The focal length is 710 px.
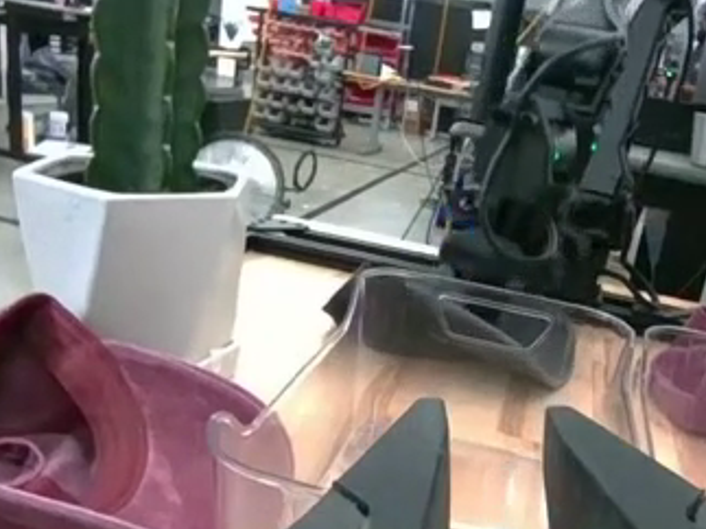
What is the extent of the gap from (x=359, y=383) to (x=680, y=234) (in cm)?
74.8

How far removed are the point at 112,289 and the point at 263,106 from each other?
4366 millimetres

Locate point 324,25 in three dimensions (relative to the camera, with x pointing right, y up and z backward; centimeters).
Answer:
(-15.9, 148.6, -456.3)

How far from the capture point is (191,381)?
1.295 ft

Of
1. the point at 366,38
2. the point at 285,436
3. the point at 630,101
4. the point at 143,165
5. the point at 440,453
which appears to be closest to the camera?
the point at 440,453

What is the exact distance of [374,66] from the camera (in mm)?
4562

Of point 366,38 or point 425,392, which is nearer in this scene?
point 425,392

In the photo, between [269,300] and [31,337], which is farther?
[269,300]

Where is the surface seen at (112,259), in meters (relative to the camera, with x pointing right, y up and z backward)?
(-0.141, 0.002, -0.442)

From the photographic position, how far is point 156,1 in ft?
1.422

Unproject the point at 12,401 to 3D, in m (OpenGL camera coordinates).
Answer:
(-0.177, -0.072, -0.389)

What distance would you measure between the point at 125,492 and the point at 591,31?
0.448m

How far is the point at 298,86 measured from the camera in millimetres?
4596

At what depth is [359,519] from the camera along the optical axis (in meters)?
0.068

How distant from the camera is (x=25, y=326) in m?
0.417

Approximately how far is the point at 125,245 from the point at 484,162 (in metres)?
0.302

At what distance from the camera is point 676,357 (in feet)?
1.652

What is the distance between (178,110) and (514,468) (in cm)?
29.8

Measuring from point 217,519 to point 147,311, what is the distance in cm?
17.7

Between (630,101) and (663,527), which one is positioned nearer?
(663,527)

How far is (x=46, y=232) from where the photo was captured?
449 mm

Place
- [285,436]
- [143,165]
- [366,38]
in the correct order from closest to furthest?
[285,436]
[143,165]
[366,38]

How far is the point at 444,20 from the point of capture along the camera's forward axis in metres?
4.378
